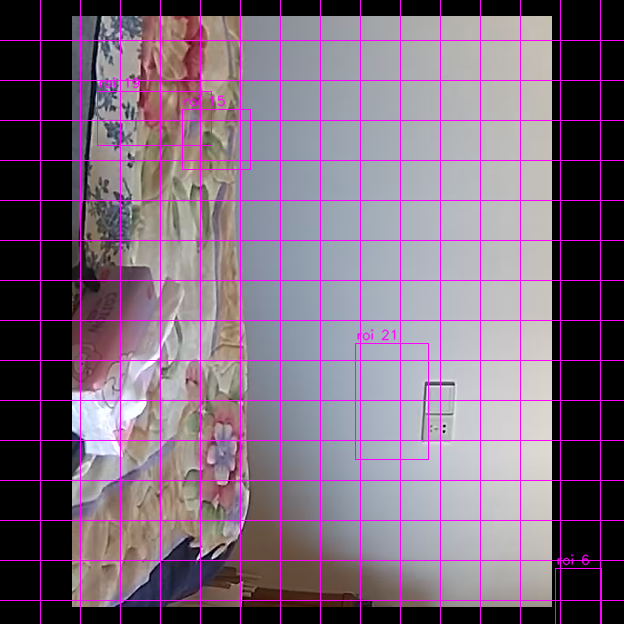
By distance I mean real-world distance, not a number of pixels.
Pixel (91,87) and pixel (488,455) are 1.60 m apart.
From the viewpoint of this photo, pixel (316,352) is 1.88 m away.
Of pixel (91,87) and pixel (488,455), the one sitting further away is pixel (488,455).
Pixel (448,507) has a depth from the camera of 1.86 m.
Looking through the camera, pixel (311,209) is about 1.86 m away.
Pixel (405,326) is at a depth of 1.85 m.
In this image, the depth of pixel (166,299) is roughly 0.57 m.
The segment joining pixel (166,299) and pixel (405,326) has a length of 1.33 m.
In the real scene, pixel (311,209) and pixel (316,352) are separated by 0.41 m, point to point.
